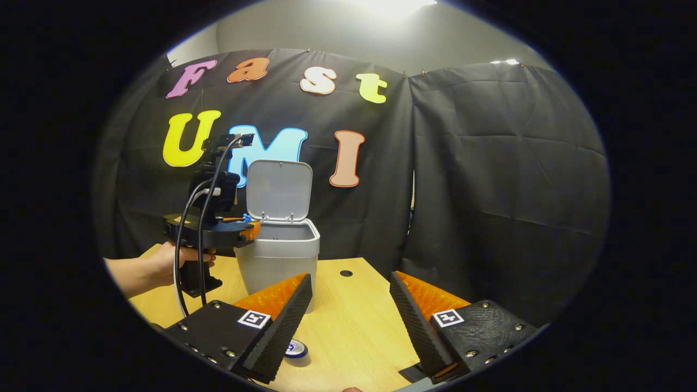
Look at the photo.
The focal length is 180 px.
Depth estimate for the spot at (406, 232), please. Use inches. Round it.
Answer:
34 inches
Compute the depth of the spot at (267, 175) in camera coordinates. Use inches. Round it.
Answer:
18 inches
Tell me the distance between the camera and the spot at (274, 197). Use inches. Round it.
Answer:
19 inches
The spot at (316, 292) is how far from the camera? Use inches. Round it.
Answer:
19 inches
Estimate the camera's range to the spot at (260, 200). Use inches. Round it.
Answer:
18 inches
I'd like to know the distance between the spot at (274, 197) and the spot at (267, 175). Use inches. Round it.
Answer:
3 inches
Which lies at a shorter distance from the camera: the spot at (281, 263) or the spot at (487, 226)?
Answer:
the spot at (281, 263)
